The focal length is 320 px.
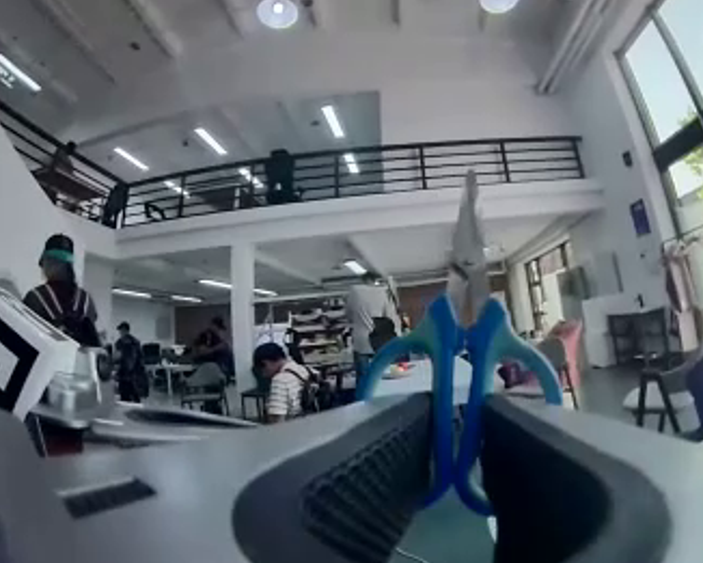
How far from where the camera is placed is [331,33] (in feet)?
16.349

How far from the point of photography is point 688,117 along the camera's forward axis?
78.59 inches

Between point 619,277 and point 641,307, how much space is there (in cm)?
58.1

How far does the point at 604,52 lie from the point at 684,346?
4.154 metres

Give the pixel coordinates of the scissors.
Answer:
[462,367]

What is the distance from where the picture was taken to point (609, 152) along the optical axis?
10.690ft

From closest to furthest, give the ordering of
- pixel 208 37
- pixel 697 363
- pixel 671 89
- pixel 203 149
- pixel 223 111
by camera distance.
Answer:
pixel 697 363, pixel 671 89, pixel 208 37, pixel 223 111, pixel 203 149

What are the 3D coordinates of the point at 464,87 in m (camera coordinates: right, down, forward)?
(1.676, -3.167, 4.478)

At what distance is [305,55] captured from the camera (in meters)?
5.075

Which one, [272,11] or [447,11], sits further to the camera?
[447,11]

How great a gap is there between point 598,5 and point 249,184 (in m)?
5.695

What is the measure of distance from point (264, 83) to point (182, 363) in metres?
6.132

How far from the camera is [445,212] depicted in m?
3.827

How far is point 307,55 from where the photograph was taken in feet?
16.622

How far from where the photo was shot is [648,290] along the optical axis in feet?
9.527

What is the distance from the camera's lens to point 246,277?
4470mm

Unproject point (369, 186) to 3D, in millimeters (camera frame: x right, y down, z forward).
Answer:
(228, -1382, 4703)

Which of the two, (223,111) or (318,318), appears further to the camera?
(223,111)
